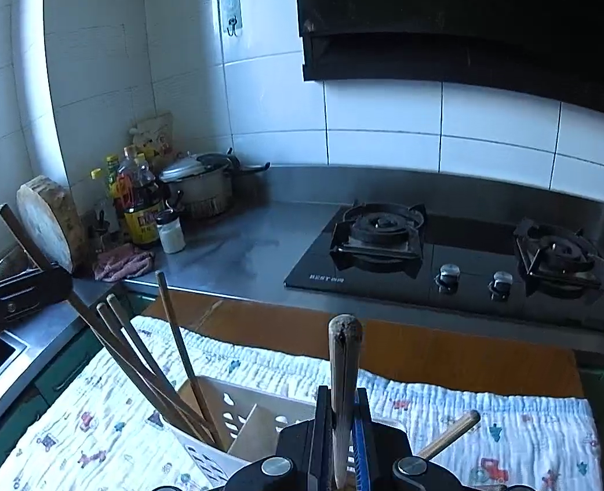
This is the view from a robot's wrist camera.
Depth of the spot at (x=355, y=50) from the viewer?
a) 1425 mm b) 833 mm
b

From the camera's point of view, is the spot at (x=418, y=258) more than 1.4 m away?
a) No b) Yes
a

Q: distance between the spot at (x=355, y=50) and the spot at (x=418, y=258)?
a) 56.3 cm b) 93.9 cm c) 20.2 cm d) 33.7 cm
a

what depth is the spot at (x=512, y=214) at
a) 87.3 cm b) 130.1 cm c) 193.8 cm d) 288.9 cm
a

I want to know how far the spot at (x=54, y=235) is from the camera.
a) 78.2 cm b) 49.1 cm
a

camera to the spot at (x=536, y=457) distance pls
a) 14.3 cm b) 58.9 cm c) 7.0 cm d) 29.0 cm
d

